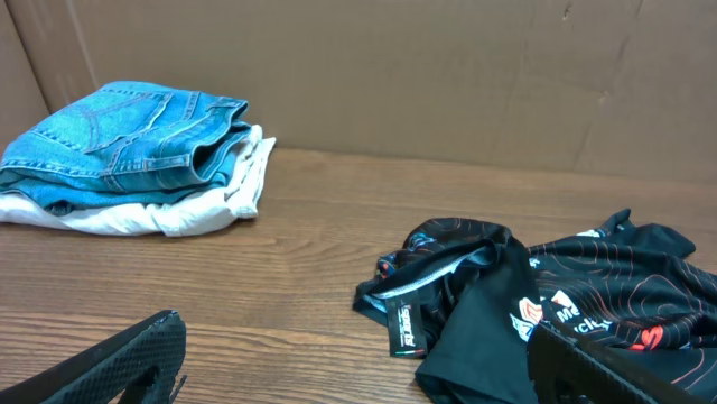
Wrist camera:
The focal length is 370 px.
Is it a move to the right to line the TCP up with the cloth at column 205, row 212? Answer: No.
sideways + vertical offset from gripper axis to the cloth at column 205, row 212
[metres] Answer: Move 0.160m left and 0.102m down.
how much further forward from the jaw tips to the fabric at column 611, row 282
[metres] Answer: Looks like 0.209m.
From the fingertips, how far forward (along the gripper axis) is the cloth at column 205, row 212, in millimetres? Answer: That'd be 262mm.
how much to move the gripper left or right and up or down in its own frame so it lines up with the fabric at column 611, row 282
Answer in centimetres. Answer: Move the gripper 24.2cm right and 14.9cm down.
